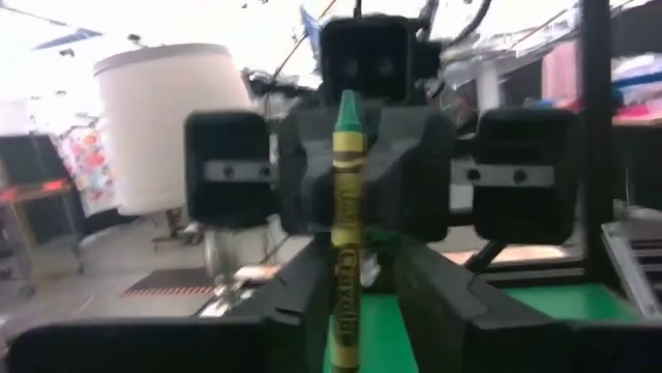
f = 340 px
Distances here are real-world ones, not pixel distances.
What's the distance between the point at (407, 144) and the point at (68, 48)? Around 5.398 m.
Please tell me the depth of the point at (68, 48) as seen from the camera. 4.064 m or so.
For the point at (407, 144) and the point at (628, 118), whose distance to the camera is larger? That's the point at (628, 118).
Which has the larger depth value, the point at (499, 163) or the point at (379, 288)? Probably the point at (379, 288).
